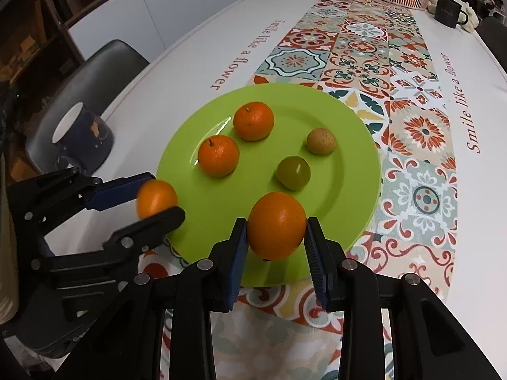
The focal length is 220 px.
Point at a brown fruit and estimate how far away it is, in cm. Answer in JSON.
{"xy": [321, 142], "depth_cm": 19.4}
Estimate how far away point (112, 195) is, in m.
0.12
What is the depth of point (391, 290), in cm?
6.4
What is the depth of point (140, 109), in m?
0.31
